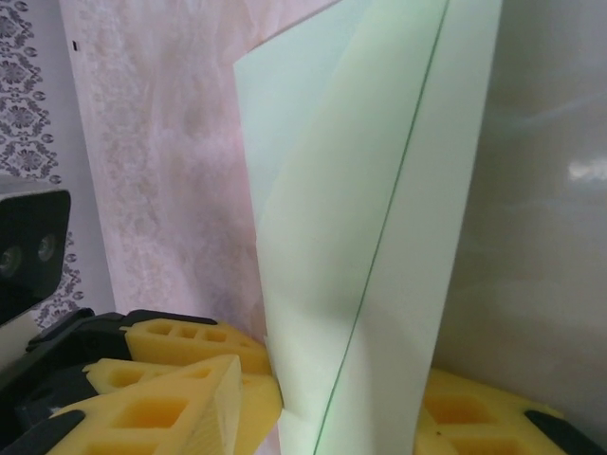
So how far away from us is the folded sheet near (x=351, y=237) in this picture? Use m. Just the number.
0.088
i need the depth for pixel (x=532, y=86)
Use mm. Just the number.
60
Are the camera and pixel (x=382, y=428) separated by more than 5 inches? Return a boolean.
False
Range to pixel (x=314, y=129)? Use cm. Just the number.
9.8
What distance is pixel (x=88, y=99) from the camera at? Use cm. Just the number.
40.9
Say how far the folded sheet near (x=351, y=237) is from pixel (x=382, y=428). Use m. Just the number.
0.042
